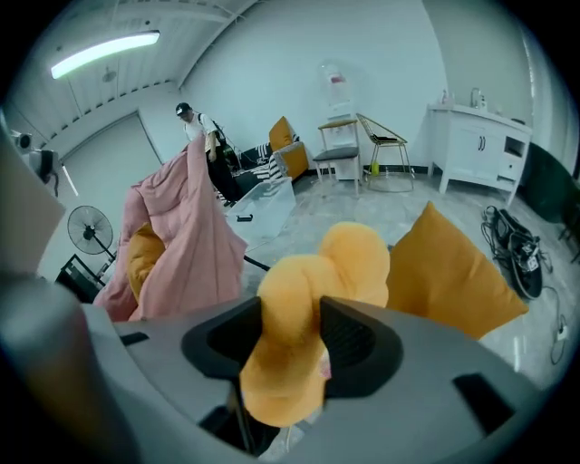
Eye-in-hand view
Where along the depth axis is the surface at (x=319, y=139), counting from the camera?
Answer:
About 156.0 cm.
Where along the depth axis is the surface at (x=360, y=197), counting from the camera?
Answer:
About 119.4 cm.
Where along the depth axis is the surface at (x=364, y=210), counting from the camera?
Answer:
About 103.9 cm.
Where along the depth axis is the surface at (x=203, y=170), counting from the camera?
Answer:
About 39.1 cm.
Where along the depth axis is the surface at (x=239, y=217), counting from the camera?
Answer:
About 103.5 cm.
Where along the depth axis is the surface at (x=180, y=137), counting from the camera?
Answer:
About 202.4 cm.
